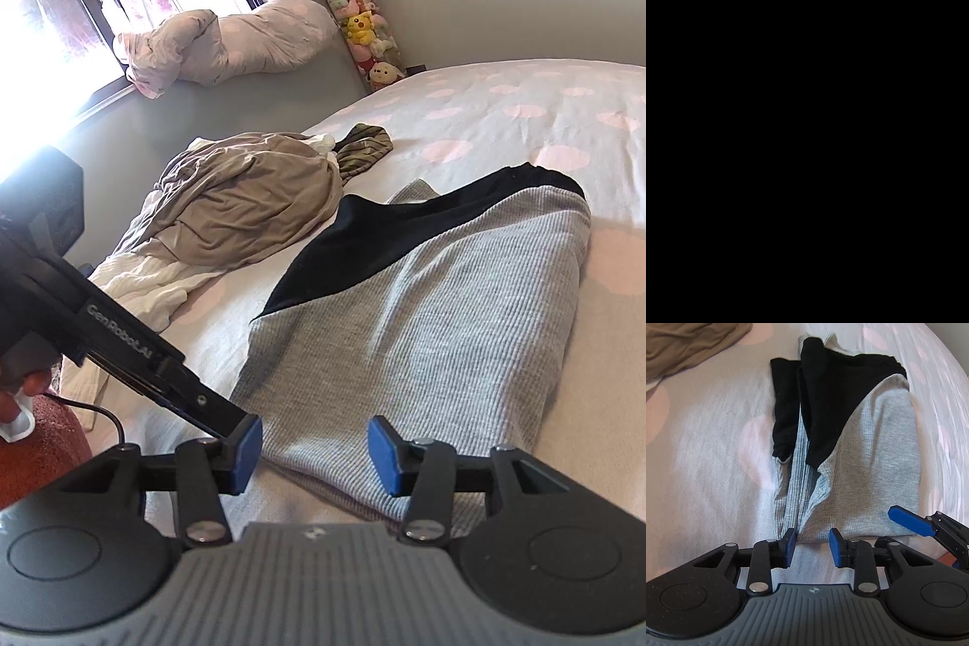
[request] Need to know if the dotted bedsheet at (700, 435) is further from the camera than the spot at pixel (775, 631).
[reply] yes
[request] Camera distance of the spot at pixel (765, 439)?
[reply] 0.17 metres
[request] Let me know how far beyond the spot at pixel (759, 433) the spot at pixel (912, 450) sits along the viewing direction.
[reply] 0.04 metres
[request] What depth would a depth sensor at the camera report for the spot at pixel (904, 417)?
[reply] 0.21 metres
